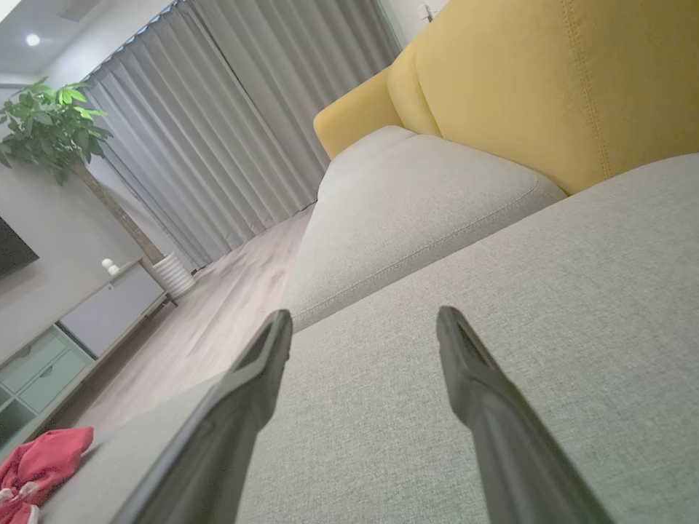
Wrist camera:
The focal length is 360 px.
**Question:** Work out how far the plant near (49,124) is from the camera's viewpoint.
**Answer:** Approximately 9.2ft.

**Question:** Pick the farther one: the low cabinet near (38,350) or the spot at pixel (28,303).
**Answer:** The spot at pixel (28,303).

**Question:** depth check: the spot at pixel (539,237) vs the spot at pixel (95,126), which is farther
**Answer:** The spot at pixel (95,126).

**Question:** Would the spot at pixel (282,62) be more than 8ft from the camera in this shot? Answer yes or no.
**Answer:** Yes.

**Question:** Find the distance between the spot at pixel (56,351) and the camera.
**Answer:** Approximately 6.6ft.

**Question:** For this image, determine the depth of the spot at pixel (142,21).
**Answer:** Approximately 10.8ft.

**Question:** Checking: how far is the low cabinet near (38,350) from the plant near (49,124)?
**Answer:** Approximately 6.1ft.

